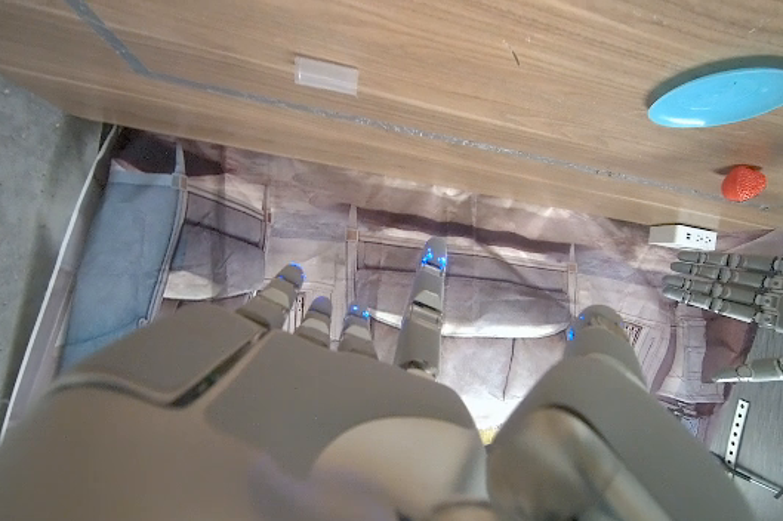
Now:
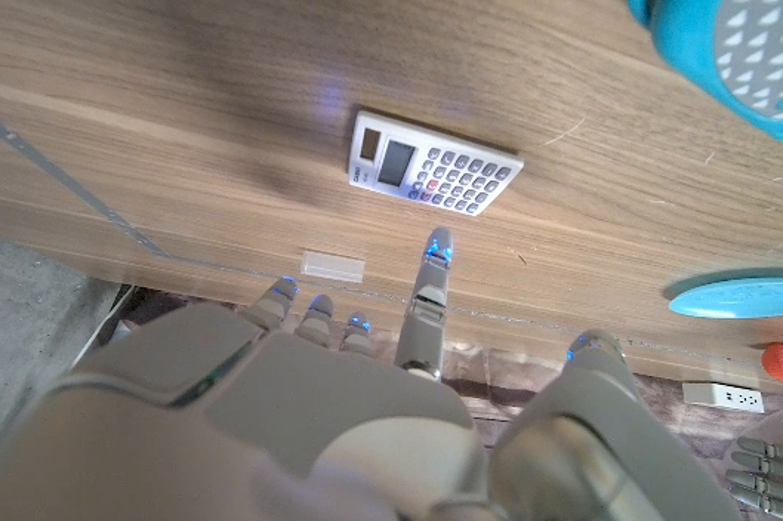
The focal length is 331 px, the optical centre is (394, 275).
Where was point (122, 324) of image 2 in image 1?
[115, 164]
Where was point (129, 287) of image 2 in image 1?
[111, 127]
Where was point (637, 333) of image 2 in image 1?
[617, 162]
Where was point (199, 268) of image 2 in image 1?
[184, 92]
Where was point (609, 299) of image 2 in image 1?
[594, 114]
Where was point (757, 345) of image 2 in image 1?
[722, 169]
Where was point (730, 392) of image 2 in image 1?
[690, 233]
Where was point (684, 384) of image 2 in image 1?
[652, 227]
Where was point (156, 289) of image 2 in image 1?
[140, 129]
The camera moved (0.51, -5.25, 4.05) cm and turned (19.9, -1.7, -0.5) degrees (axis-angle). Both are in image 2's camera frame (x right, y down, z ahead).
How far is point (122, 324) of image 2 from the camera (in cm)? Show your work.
Same point in image 1: (115, 164)
Lens distortion: small, but non-square pixels can throw off triangulation
Depth by eye ≈ 57.6 cm
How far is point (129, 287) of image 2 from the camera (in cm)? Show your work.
Same point in image 1: (111, 127)
Lens distortion: small, but non-square pixels can throw off triangulation
Depth by eye ≈ 61.6 cm
